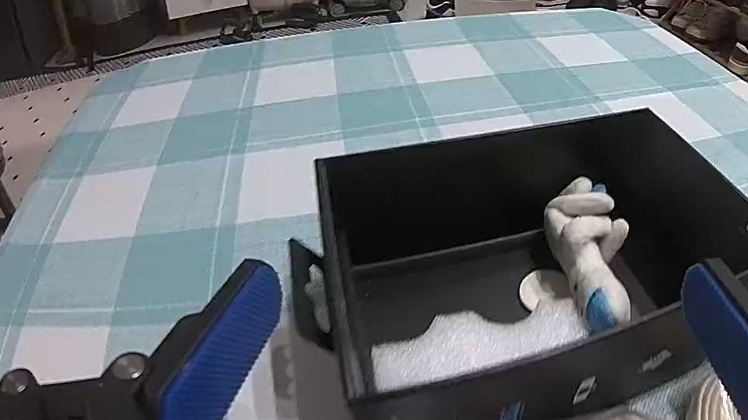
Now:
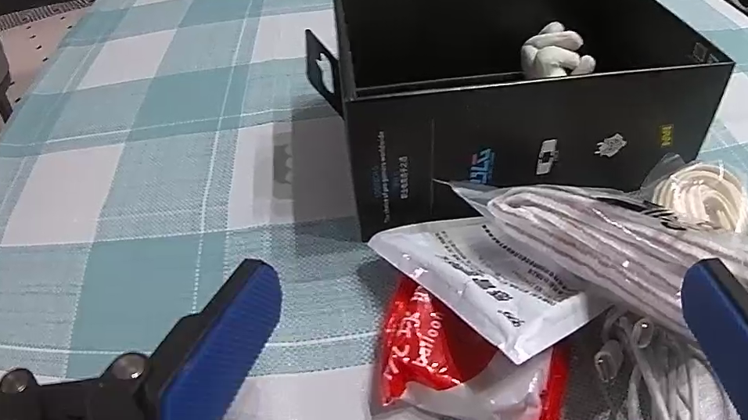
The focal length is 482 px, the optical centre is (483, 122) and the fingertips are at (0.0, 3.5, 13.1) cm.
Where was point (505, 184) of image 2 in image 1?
out of view
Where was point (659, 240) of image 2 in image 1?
out of view
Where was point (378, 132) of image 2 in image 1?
[389, 415]
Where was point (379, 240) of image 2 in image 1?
out of view
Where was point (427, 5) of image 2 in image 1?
[432, 173]
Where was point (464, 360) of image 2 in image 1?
out of view
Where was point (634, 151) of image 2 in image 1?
[681, 353]
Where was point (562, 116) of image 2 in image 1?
[601, 357]
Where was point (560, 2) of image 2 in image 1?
[586, 150]
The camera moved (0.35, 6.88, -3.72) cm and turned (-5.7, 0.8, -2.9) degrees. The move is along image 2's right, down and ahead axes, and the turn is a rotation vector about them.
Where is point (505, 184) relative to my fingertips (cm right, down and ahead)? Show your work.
In image 1: out of view, so can't triangulate
Estimated depth ≈ 20.1 cm
Right of the camera = (x - centre x) * depth / focal length = (505 - 483) * 20.1 / 482 = 0.9 cm
Down from the camera = (y - centre y) * depth / focal length = (184 - 122) * 20.1 / 482 = 2.6 cm
From the fingertips = (right, down, depth) - fingertips = (0.9, 2.6, 20.1) - (0.0, 3.5, 13.1) = (0.9, -0.9, 7.0) cm
Would the fingertips close on that exact spot? no
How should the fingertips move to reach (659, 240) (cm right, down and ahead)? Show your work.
In image 1: out of view, so can't triangulate
Estimated depth ≈ 13.2 cm
Right of the camera ≈ 5.2 cm
Down from the camera ≈ 3.5 cm
From the fingertips = (right, down, depth) - fingertips = (5.2, 3.5, 13.2) - (0.0, 3.5, 13.1) = (5.2, 0.0, 0.1) cm
Would the fingertips close on that exact spot? no
